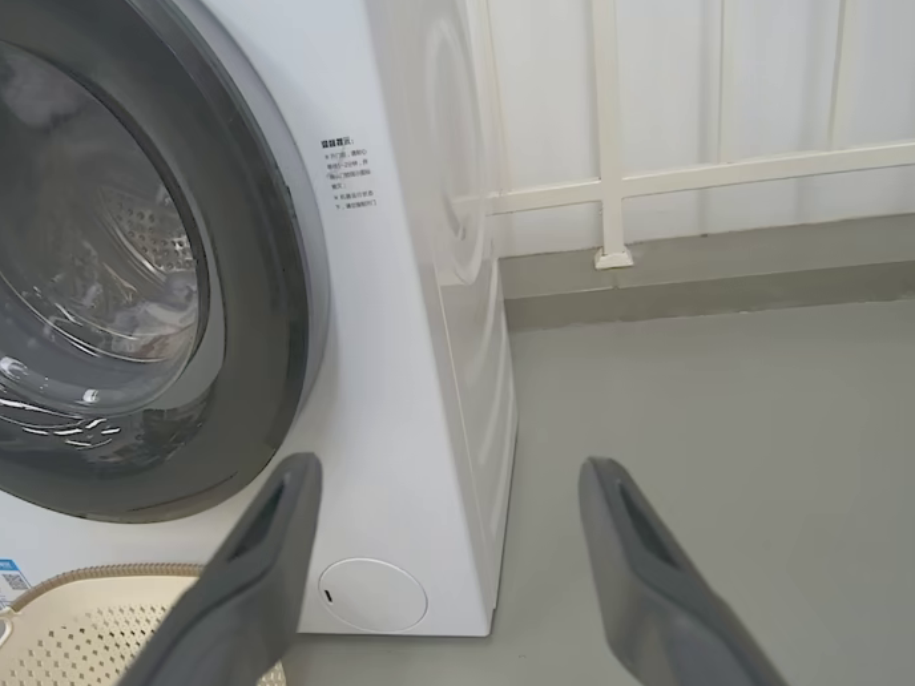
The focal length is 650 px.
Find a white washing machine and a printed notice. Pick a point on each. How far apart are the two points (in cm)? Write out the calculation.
White washing machine: at (233, 220), depth ≈ 40.3 cm
Printed notice: at (345, 157), depth ≈ 41.3 cm
Difference in the image plane ≈ 8.0 cm
Depth difference = 41.3 - 40.3 = 1.0 cm
Straight-line distance = √(difference in the image plane² + depth difference²) = √(8.0² + 1.0²) = 8.1 cm
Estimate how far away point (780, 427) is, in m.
0.853
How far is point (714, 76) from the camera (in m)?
1.074
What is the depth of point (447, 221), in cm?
53.8
